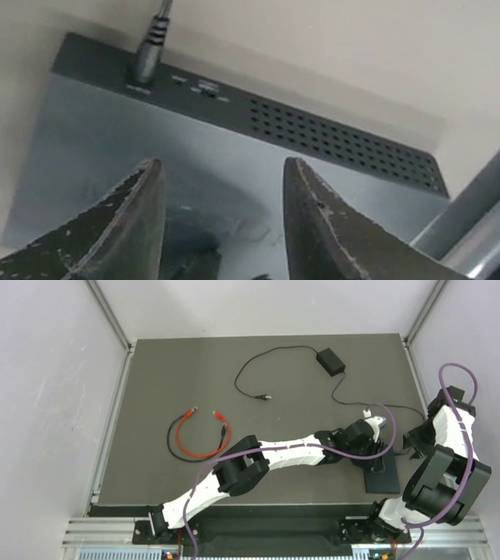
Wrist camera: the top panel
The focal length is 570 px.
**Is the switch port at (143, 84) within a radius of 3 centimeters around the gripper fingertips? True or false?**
false

